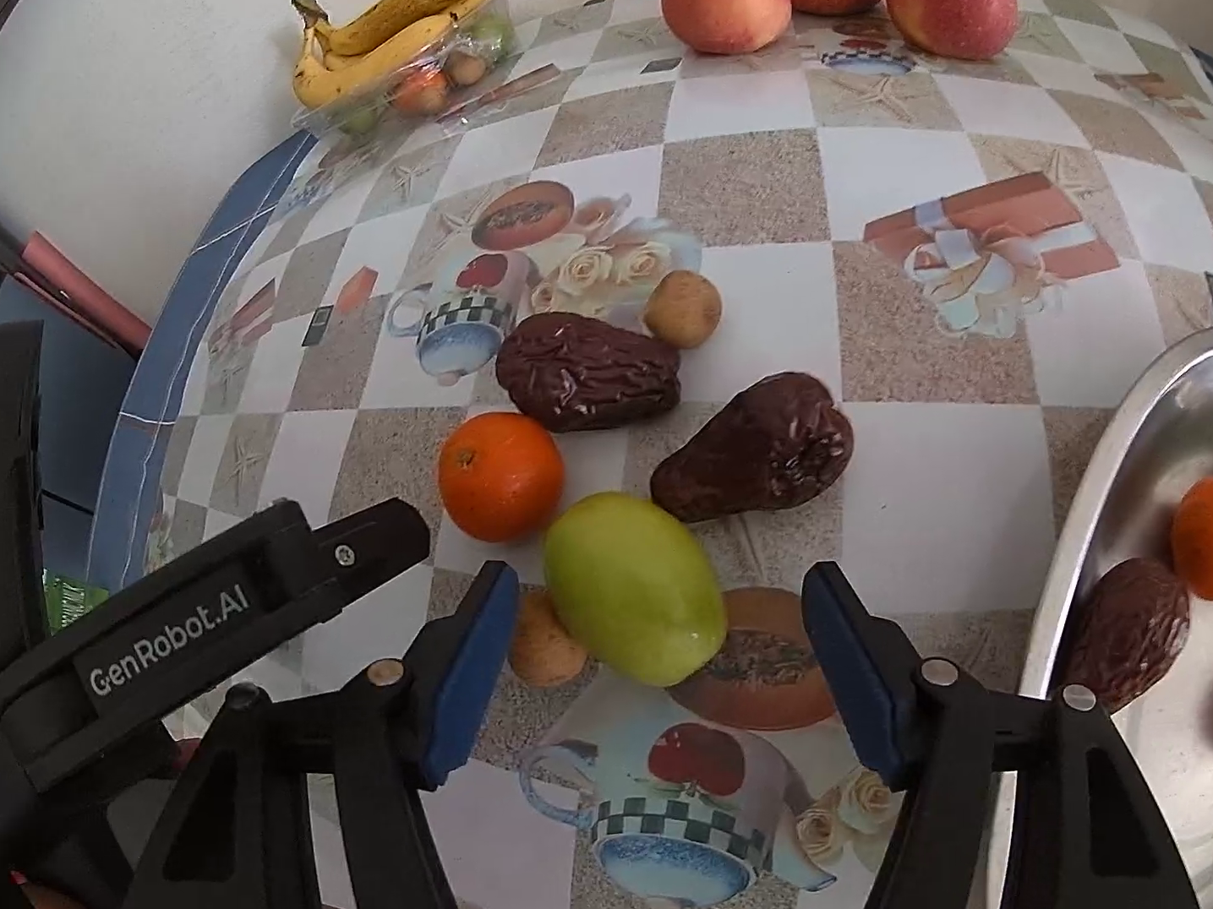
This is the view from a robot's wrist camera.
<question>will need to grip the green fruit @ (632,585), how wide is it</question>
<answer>4.8 cm</answer>
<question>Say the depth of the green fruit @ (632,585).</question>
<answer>11.2 cm</answer>
